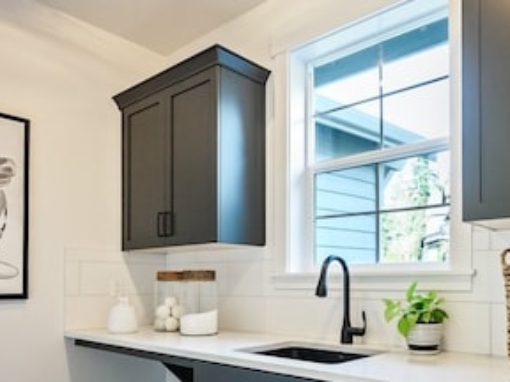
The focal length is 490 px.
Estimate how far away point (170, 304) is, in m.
2.981
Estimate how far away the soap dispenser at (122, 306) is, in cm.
275.9
